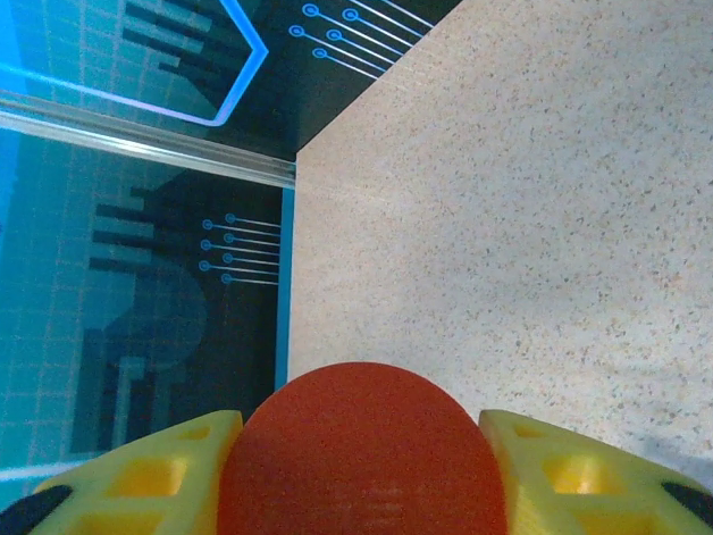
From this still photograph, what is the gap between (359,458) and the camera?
3.09 inches

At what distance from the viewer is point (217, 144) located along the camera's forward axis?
0.78 meters

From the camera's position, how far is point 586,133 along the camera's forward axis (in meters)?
0.32

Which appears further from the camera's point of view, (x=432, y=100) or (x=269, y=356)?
(x=269, y=356)

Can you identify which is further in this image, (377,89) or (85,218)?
(85,218)

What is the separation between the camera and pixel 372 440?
0.263ft

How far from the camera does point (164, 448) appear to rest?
74 millimetres

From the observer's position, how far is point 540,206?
0.34 metres

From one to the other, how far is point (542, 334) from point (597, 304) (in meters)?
0.05

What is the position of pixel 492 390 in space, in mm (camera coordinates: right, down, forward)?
(112, 101, 364)

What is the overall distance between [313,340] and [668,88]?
509 mm

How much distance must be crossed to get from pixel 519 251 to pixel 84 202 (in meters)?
0.65

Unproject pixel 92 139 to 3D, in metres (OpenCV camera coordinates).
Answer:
(-0.412, -0.200, 0.689)

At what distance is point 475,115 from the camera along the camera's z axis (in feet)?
1.37

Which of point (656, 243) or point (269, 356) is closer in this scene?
point (656, 243)

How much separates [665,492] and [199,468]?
7.0 centimetres

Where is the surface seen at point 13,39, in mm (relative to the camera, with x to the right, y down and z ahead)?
(-413, -274, 533)

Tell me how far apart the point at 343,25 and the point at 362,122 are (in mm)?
133

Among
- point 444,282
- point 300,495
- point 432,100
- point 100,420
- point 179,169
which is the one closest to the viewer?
point 300,495

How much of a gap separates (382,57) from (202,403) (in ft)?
1.91

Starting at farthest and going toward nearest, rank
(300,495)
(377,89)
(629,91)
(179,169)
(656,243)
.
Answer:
1. (179,169)
2. (377,89)
3. (629,91)
4. (656,243)
5. (300,495)

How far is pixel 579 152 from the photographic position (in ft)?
1.05

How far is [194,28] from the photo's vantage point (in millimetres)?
510
